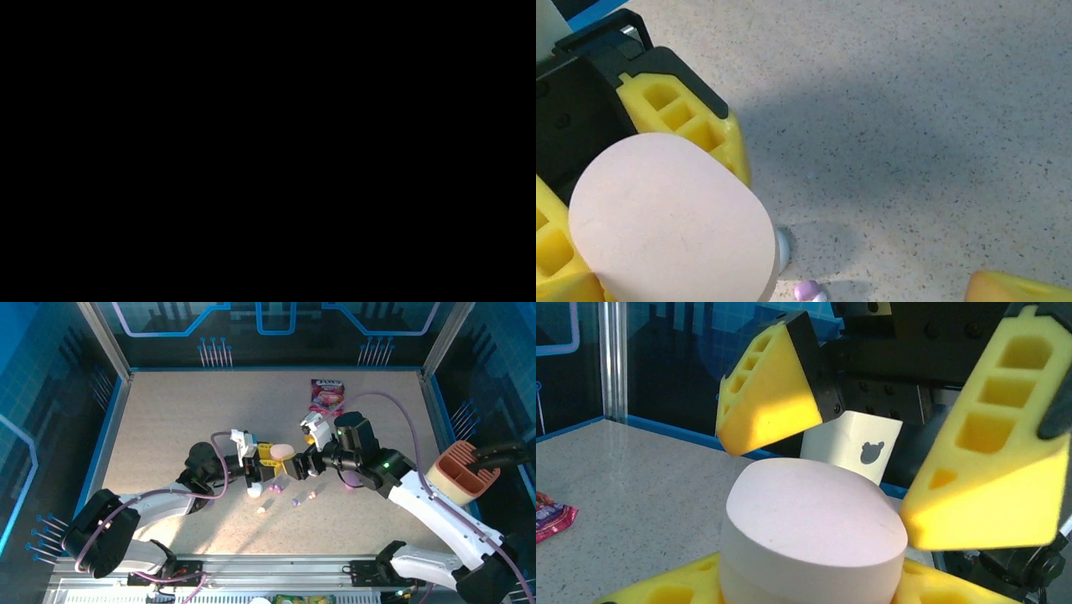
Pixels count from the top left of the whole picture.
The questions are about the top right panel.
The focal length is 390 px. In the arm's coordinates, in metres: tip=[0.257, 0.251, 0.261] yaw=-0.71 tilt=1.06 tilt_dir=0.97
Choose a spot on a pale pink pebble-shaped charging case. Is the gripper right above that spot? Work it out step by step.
Pale pink pebble-shaped charging case: pixel (673, 234)
Spot straight below the gripper: (783, 292)
Offset right in the image ≈ -0.025 m
Offset up in the image ≈ 0.012 m
Image right, in the arm's axes = (cos(yaw), sin(yaw)) = (cos(-0.71), sin(-0.71)) = (0.758, -0.652)
Image up, in the arm's axes = (-sin(yaw), cos(yaw)) = (0.652, 0.758)
Move = offset right × image right + offset up × image up = -0.025 × (0.758, -0.652) + 0.012 × (0.652, 0.758) = (-0.011, 0.025) m
Goal = tip + move = (0.257, 0.251) + (-0.011, 0.025) = (0.246, 0.276) m
Distance to move = √((-0.011)² + 0.025²) = 0.027 m
Lined up (within 0.02 m)? 0.027 ≥ 0.02, so no
